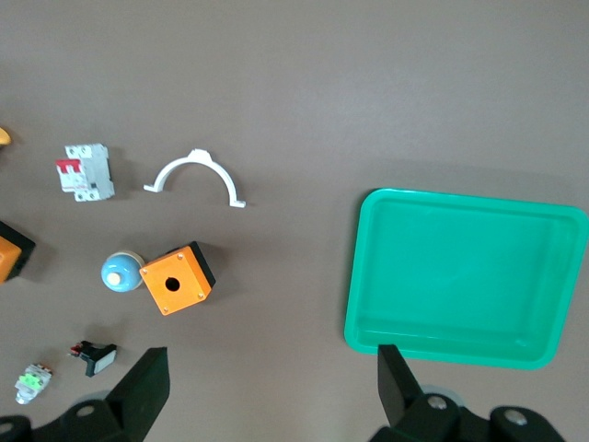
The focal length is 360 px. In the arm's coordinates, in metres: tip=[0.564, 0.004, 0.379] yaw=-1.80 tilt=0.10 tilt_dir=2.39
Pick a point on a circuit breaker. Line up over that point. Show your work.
Circuit breaker: at (85, 175)
Spot straight below the gripper: (300, 209)
Offset right in the picture ≈ -0.289 m
Offset up in the picture ≈ 0.059 m
Picture right, in the arm's axes = (cos(yaw), sin(yaw)) = (cos(-1.80), sin(-1.80)) = (-0.227, -0.974)
Picture up, in the arm's axes = (-sin(yaw), cos(yaw)) = (0.974, -0.227)
Move = offset right * picture right + offset up * picture up = -0.289 * (-0.227, -0.974) + 0.059 * (0.974, -0.227) = (0.123, 0.268) m
Target = tip + move = (0.564, 0.004) + (0.123, 0.268) = (0.687, 0.272) m
Length of the move = sqrt(0.123^2 + 0.268^2) = 0.295 m
Lined up before moving (within 0.02 m)? 0.295 >= 0.02, so no
